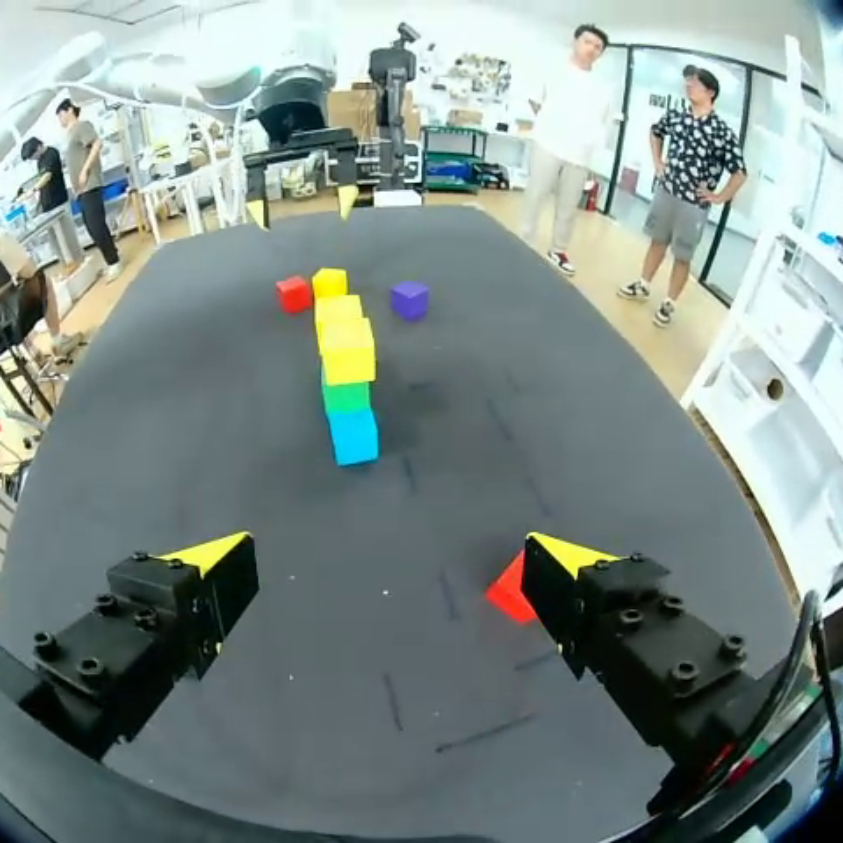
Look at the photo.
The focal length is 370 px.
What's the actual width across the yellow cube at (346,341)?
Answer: Around 1.2 in
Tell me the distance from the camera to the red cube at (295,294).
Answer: Around 15.2 in
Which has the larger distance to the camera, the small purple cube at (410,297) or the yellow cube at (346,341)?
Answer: The small purple cube
